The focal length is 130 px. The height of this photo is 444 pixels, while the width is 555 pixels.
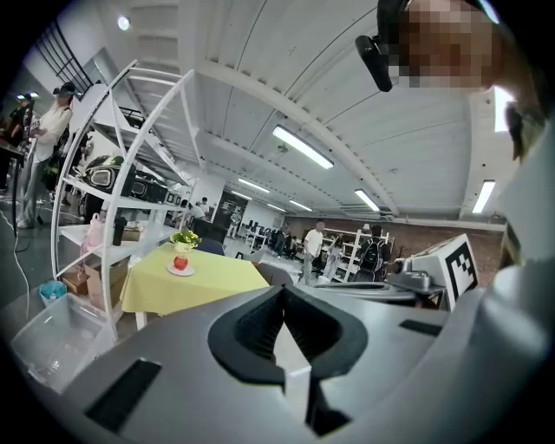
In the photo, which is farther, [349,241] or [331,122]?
[349,241]

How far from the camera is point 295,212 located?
6.031m

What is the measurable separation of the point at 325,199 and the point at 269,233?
2.517 meters

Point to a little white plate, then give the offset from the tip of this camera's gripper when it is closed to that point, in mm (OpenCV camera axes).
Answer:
[185, 272], offset (-530, 231, 493)

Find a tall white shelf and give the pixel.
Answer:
[94,187]

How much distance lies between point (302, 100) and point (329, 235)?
4.682 m

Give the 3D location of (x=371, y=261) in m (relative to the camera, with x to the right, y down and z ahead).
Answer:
(1.402, 0.618, 1.726)

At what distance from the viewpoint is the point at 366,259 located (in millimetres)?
1812

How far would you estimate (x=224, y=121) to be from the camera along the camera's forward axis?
2.219 meters

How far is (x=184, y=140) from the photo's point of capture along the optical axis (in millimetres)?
1294

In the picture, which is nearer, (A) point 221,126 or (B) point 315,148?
(B) point 315,148

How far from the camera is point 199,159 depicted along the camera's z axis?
1878 millimetres

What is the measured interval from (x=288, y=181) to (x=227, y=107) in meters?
2.903

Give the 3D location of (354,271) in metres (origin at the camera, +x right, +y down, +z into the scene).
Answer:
(2.400, 1.643, 3.760)

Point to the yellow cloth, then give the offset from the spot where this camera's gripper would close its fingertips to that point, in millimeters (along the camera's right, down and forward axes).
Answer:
[208, 284], offset (-392, 285, 505)

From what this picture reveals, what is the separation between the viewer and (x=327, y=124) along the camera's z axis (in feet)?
5.545

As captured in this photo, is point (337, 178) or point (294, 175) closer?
point (337, 178)

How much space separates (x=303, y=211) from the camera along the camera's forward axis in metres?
5.759

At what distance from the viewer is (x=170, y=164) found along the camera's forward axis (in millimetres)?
964

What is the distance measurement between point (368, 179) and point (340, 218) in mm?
2861
